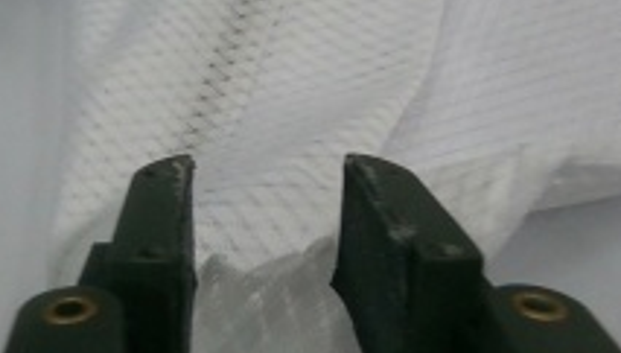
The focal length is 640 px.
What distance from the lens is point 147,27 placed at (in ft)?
0.784

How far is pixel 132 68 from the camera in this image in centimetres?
22.8

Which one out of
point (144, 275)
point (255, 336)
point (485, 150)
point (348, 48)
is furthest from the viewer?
point (348, 48)

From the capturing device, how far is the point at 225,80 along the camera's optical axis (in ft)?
0.755

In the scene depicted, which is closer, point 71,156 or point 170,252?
point 170,252

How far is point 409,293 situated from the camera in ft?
0.254

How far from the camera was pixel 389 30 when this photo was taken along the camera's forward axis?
9.37 inches

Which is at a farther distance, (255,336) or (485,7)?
(485,7)

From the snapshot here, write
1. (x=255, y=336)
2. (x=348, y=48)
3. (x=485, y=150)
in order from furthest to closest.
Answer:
(x=348, y=48) → (x=485, y=150) → (x=255, y=336)

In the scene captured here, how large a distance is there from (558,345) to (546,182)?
4.95 inches

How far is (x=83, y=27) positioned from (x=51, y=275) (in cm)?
10.8

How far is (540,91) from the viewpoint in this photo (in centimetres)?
21.7

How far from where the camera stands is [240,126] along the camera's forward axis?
0.219 m

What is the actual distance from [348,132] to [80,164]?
0.295ft

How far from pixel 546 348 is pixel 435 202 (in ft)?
0.091

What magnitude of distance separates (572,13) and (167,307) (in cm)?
20.4

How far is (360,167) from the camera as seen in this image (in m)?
0.101

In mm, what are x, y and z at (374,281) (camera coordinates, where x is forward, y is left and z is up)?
(88, -8, -14)

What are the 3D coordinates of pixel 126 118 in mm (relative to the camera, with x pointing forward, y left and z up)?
(217, 65, 20)

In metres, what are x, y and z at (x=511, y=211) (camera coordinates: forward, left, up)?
(0.183, -0.055, -0.010)

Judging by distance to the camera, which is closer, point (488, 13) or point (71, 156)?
point (71, 156)

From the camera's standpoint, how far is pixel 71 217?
0.648 feet

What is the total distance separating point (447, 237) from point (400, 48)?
16.1cm
